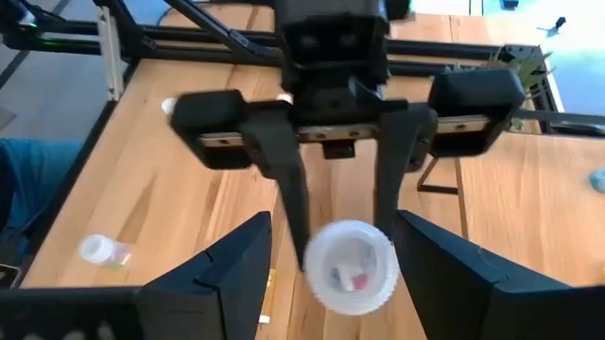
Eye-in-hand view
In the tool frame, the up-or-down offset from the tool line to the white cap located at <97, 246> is 15.9 centimeters down.
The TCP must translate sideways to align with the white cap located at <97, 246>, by 26.6 centimeters left.
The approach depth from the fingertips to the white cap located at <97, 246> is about 21.5 centimeters.
